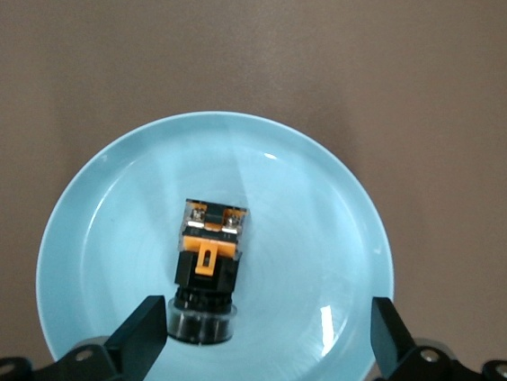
The round pale-blue plate at pixel column 107, row 198 lies ahead of the gripper tips, along the gripper axis, by 0.03 m.
To bring the tool in line with the round pale-blue plate at pixel column 107, row 198, nudge it left.
Getting the TCP in line with the orange switch at pixel column 209, row 266 takes 0.03 m left and 0.02 m up.
